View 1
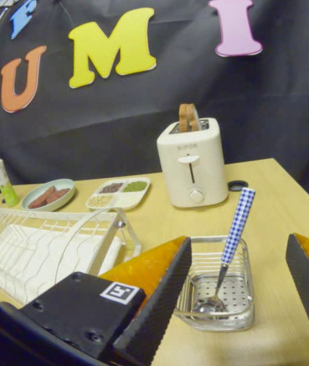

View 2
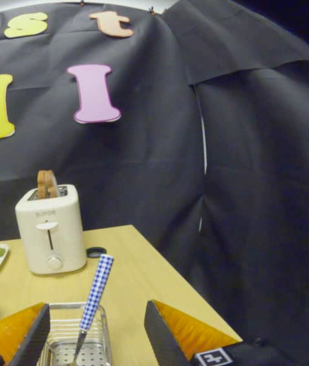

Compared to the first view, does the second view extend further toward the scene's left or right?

right

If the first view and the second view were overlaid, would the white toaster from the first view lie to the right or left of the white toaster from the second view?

right

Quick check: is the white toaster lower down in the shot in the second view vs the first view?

yes

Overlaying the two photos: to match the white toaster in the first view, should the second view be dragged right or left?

right

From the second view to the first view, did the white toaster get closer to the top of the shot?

yes

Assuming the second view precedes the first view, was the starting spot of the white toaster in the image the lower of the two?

yes

